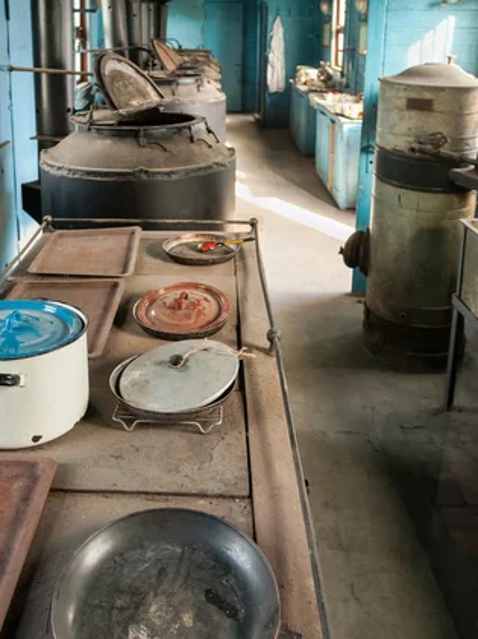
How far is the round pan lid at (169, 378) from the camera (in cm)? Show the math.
Endpoints: (118, 388), (239, 367)
Physical size ≈ 36.4 cm
Apparent size = √((239 − 118)² + (388 − 367)²) = 123 px
Focal length ≈ 740 px
Depth = focal length × physical size / apparent size = 740 × 36.4 / 123 = 219.0 cm
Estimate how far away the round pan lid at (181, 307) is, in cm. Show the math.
Endpoints: (132, 315), (230, 307)
Physical size ≈ 35.8 cm
Apparent size = √((230 − 132)² + (315 − 307)²) = 98 px
Depth = focal length × physical size / apparent size = 740 × 35.8 / 98 = 270.3 cm
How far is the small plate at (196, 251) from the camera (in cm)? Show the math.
Endpoints: (162, 246), (236, 252)
Physical size ≈ 34.7 cm
Apparent size = √((236 − 162)² + (252 − 246)²) = 74 px
Depth = focal length × physical size / apparent size = 740 × 34.7 / 74 = 347.0 cm
